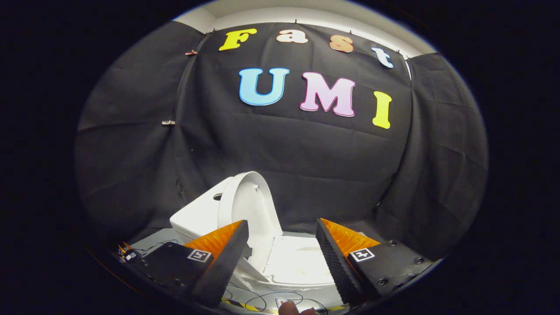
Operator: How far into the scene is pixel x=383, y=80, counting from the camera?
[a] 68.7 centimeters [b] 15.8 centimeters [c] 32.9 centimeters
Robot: a
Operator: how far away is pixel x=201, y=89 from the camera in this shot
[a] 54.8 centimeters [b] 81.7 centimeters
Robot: b
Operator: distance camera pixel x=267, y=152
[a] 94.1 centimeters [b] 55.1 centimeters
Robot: a
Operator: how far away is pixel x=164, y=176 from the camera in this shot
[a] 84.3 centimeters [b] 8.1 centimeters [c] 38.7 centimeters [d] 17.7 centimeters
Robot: a
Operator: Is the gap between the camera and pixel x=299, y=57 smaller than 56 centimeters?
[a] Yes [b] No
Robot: b
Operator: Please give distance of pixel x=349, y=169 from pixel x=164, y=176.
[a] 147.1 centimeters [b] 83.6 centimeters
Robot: a
